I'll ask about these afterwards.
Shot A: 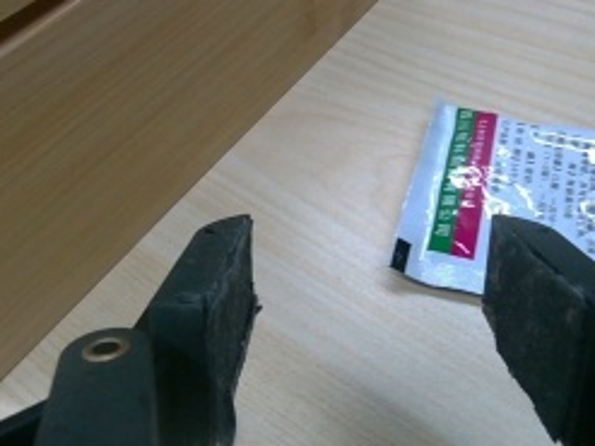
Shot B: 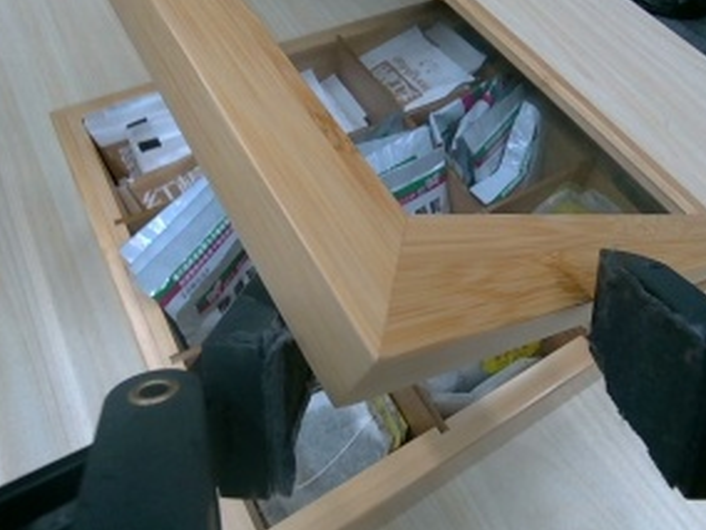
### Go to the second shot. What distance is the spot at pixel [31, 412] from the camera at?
around 26.9 centimeters

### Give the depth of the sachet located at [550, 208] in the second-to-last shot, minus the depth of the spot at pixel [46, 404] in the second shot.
-11.5 centimeters

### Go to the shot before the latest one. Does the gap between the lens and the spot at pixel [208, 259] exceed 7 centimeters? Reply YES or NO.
YES

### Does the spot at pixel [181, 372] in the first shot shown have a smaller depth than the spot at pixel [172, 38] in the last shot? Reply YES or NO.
YES

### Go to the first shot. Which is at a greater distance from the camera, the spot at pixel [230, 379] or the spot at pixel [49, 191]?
the spot at pixel [49, 191]

